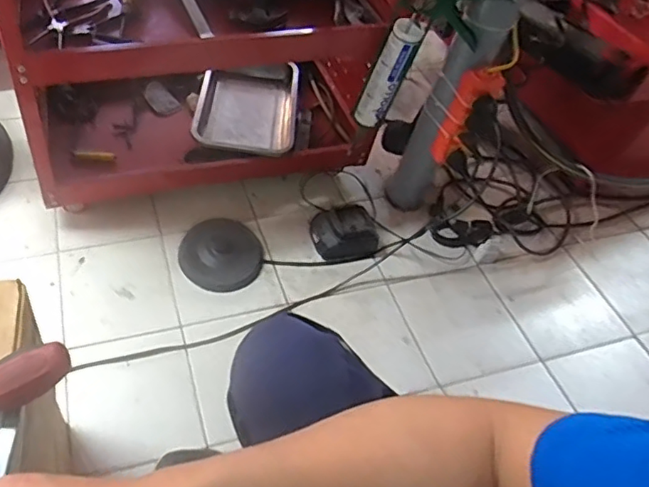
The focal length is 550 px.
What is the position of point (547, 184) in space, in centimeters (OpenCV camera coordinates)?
(46.7, -13.7, 130.2)

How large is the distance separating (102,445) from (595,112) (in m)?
1.09

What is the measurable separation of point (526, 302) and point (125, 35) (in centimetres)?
85.7

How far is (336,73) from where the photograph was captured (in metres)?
1.22

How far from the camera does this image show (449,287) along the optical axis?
44.06 inches

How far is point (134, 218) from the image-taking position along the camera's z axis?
106.5cm

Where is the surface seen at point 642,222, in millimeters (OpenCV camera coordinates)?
(639, -58, 1299)

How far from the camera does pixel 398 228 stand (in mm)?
1162

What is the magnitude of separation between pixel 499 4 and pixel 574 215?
57.5 cm

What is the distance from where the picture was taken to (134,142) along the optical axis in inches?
42.41

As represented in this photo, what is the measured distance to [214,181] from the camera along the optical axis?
109.2 centimetres

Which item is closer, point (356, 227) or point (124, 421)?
point (124, 421)

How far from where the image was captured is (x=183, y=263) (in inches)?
40.22

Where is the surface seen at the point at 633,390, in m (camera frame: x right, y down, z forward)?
(0.483, 0.224, 1.060)

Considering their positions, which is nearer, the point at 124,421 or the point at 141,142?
the point at 124,421

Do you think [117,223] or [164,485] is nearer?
[164,485]

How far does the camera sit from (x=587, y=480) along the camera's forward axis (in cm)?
33.6

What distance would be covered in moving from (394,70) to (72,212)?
660 millimetres

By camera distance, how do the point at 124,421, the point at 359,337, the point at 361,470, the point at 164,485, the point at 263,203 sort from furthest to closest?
the point at 263,203 → the point at 359,337 → the point at 124,421 → the point at 361,470 → the point at 164,485

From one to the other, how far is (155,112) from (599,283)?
935mm

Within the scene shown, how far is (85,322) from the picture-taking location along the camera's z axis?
91.6 centimetres

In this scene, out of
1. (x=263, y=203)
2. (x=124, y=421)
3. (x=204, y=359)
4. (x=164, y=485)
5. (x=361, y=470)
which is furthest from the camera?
(x=263, y=203)

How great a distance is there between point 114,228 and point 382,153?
0.59m
